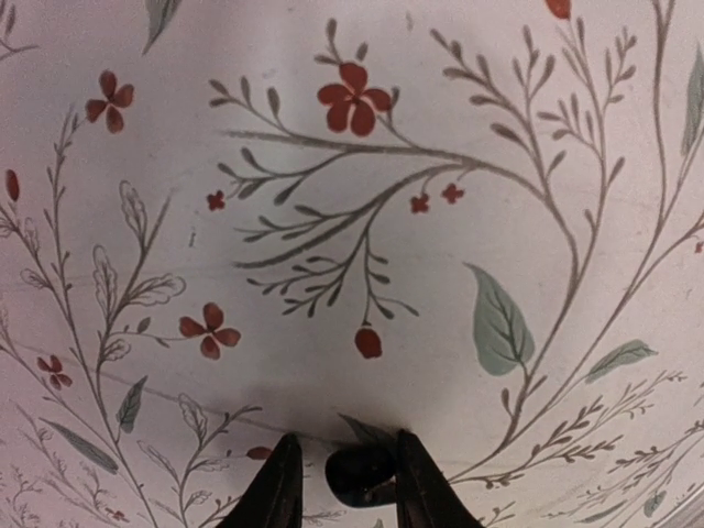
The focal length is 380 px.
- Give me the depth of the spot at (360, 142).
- Somewhere near 6.5 centimeters.
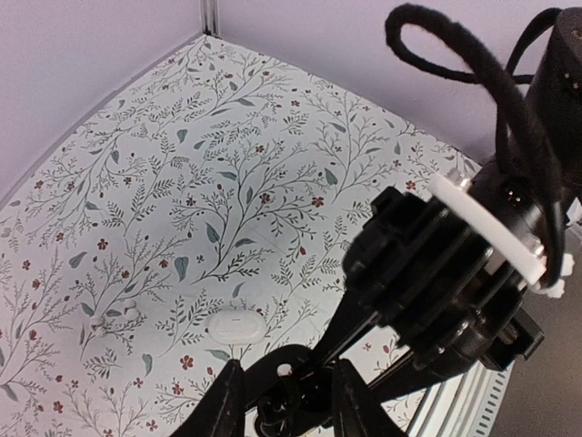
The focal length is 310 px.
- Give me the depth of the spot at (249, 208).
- Somewhere near 42.9 centimeters.
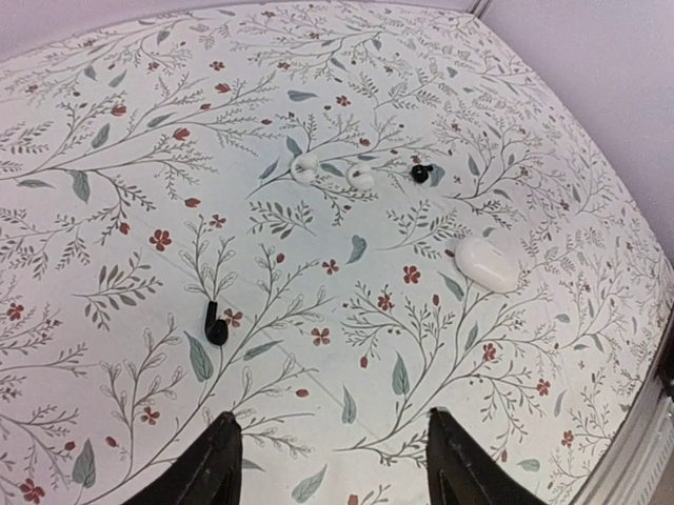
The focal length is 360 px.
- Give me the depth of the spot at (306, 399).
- Somewhere near 22.4 centimeters.
